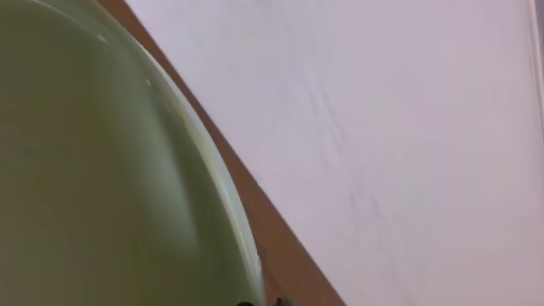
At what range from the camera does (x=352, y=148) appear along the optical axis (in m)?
0.54

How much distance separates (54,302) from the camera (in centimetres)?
17.1

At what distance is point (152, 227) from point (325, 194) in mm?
478

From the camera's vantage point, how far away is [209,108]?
550 mm

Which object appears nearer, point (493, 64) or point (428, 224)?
point (493, 64)

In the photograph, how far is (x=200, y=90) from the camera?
0.53 m

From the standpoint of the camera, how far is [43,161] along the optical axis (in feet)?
0.55

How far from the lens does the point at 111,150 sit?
0.16m

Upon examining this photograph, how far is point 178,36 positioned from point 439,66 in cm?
25.5

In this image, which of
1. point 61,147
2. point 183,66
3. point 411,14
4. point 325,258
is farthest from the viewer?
point 325,258

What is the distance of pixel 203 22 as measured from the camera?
0.45m

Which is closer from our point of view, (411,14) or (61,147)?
(61,147)

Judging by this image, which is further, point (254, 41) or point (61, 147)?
point (254, 41)

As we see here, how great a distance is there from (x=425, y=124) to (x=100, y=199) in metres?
0.39

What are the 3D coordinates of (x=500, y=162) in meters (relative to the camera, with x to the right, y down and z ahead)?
(0.242, 0.011, 0.497)

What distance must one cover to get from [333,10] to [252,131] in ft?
0.66

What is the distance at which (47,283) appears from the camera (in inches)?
6.76

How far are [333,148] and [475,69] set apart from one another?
0.18 metres

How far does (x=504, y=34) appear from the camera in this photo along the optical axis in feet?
1.27

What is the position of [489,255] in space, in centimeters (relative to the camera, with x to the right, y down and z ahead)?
(28.8, 13.6, 61.8)

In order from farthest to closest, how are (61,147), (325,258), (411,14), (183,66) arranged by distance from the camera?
(325,258)
(183,66)
(411,14)
(61,147)

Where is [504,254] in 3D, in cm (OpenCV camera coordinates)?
(30.3, 13.2, 60.7)

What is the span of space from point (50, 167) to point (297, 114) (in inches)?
14.58
